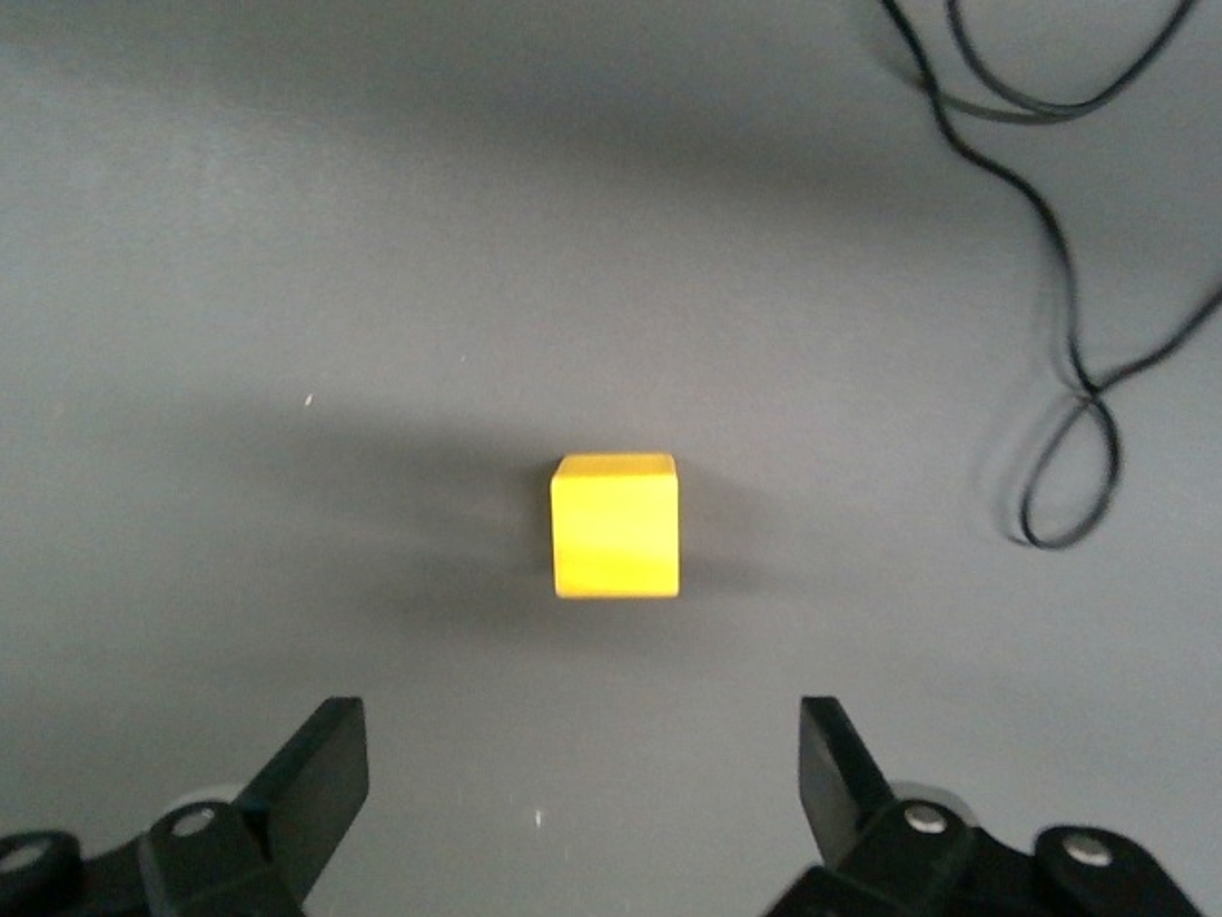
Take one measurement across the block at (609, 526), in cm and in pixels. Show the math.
True size ≈ 5.1 cm
Edge pixels: (550, 526), (680, 526)
Size in pixels = 680 - 550 = 130 px
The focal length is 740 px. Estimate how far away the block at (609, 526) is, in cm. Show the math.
Distance = focal length * true size / size in pixels = 740 * 5.1 / 130 = 29.0 cm
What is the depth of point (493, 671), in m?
0.358
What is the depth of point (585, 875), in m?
0.376
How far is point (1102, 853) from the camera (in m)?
0.093
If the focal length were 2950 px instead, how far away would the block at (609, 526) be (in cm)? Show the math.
Distance = focal length * true size / size in pixels = 2950 * 5.1 / 130 = 115.7 cm
